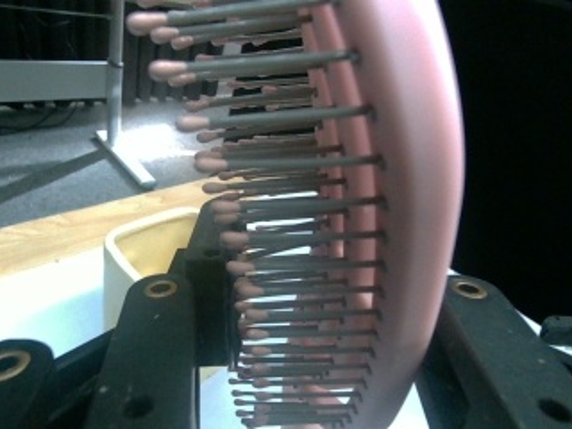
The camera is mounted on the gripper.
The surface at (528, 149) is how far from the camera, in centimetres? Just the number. 90.2
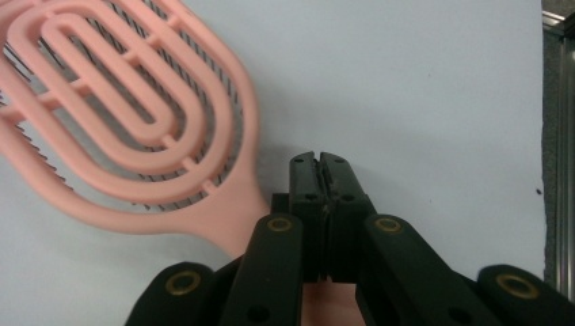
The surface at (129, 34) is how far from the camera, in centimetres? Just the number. 9.4
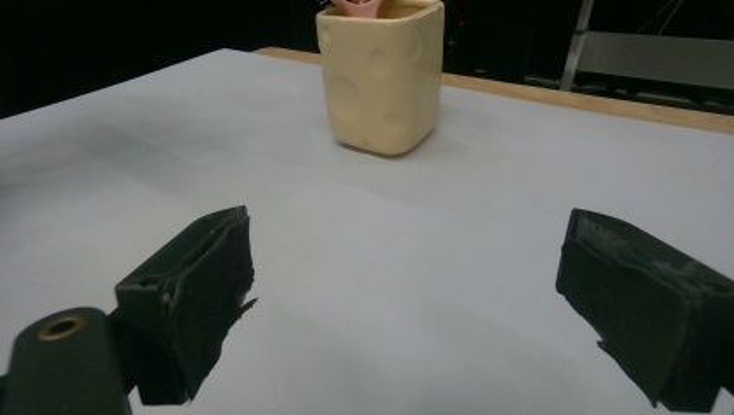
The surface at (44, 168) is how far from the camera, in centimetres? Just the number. 35.4
